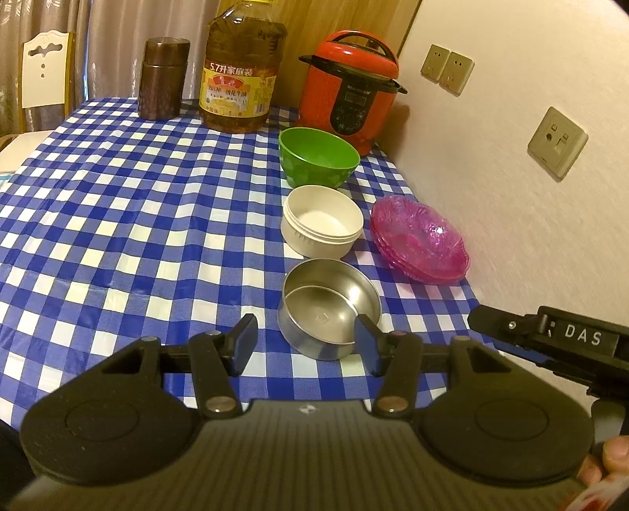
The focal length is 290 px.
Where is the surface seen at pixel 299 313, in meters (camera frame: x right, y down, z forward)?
(-0.009, 0.075, 0.339)

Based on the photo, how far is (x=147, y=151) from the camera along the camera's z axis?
0.487m

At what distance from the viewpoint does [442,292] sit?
0.434 m

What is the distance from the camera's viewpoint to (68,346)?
0.720 ft

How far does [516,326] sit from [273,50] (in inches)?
24.54

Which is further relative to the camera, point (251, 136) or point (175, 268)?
point (251, 136)

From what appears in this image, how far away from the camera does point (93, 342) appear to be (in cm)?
23.6

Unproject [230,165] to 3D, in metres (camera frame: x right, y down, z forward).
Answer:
(-0.144, -0.156, 0.521)

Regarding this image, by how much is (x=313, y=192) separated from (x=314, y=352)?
25.5 cm

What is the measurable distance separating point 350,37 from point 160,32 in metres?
1.198

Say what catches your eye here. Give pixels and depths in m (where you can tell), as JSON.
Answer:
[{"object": "round brushed-steel bowl", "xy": [329, 309], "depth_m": 0.353}, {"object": "glossy green bowl", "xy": [319, 162]}, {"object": "dark brown canister", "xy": [163, 78], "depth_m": 0.521}, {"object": "red pressure cooker", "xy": [352, 89], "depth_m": 0.534}, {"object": "oil jug", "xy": [242, 67], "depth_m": 0.497}, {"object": "blue-and-white checked tablecloth", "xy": [138, 220], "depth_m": 0.369}]

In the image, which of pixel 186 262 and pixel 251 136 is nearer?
pixel 186 262

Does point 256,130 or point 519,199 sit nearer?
point 519,199

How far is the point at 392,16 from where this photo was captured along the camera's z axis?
0.590 m

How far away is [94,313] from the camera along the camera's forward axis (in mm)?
258

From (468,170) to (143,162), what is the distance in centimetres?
60.9

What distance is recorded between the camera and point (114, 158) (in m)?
0.447

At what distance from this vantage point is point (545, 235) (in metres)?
0.326
